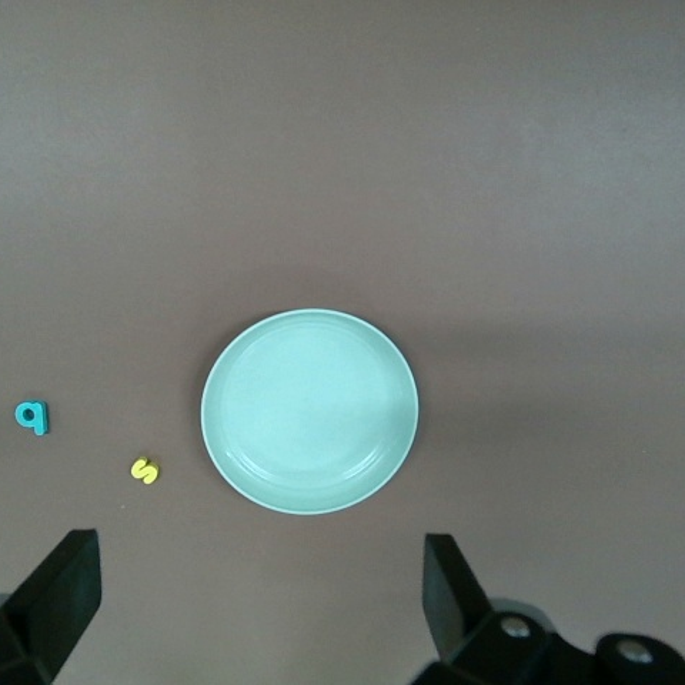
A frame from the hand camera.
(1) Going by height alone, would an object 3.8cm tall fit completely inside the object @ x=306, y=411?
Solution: No.
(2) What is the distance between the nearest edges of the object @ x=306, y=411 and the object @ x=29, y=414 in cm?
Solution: 14.4
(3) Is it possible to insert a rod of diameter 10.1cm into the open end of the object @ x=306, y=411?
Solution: Yes.
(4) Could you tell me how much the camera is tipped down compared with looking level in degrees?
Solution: 75
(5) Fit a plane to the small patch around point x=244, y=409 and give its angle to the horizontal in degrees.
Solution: 4
